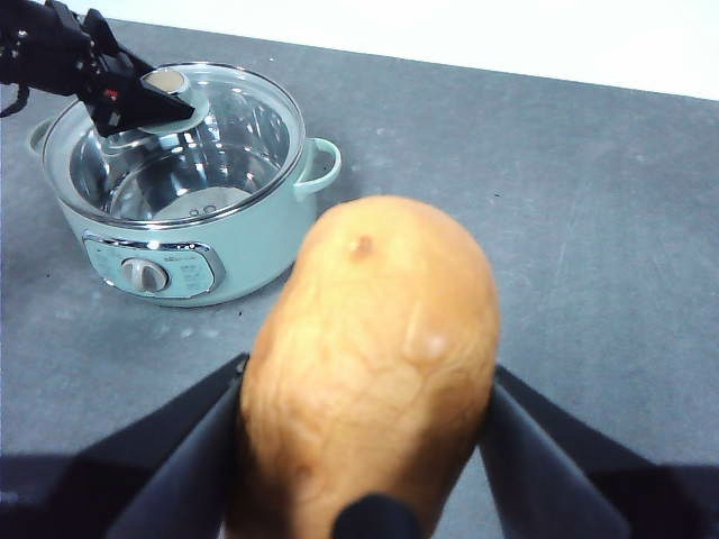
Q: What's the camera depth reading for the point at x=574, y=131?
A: ~73.3 centimeters.
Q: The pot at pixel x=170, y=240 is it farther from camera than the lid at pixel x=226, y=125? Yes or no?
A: No.
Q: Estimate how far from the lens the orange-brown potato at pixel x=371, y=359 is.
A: ~8.5 centimeters.
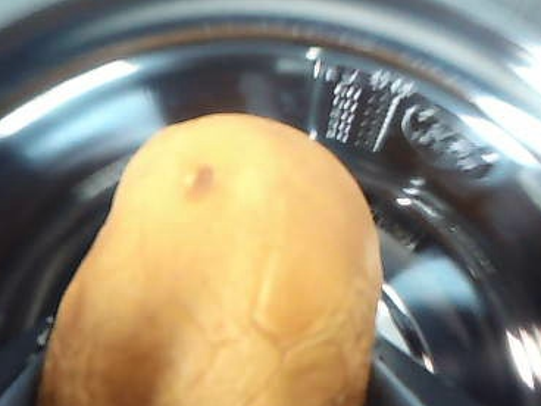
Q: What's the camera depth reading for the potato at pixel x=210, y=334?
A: ~8.5 centimeters.
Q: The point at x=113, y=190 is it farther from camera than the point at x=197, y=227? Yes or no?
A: Yes.
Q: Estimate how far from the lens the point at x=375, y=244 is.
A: ~10.9 centimeters.
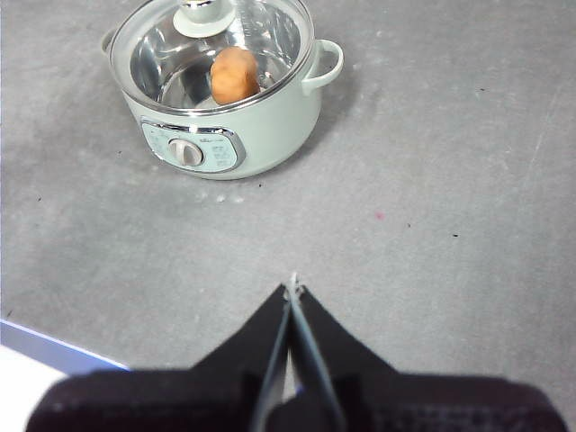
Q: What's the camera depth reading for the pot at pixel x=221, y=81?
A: ~49.7 centimeters.
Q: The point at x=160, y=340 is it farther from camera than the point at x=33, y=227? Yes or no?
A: No.
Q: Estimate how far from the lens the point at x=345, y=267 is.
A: ~46.8 centimeters.
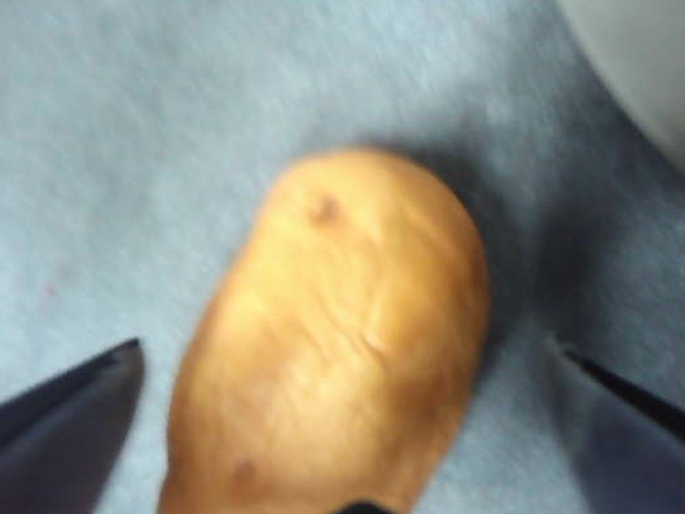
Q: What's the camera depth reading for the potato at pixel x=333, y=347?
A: ~10.1 centimeters.
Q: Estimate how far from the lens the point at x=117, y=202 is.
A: ~16.3 centimeters.
